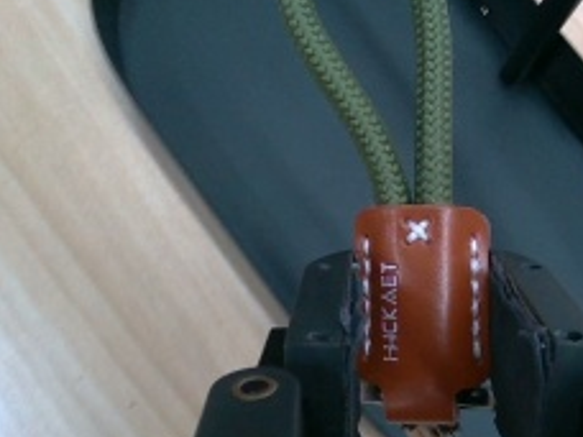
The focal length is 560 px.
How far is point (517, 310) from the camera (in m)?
0.084
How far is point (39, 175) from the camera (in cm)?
22.3
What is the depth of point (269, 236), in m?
0.228
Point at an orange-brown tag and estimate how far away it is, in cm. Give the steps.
Pixel: (423, 244)
Endpoints: (423, 205), (423, 422)
Size in pixels = 422 − 205 = 217 px
Real size ≈ 3.7 cm
Distance from the camera = focal length × real size / size in pixels = 560 × 3.7 / 217 = 9.5 cm
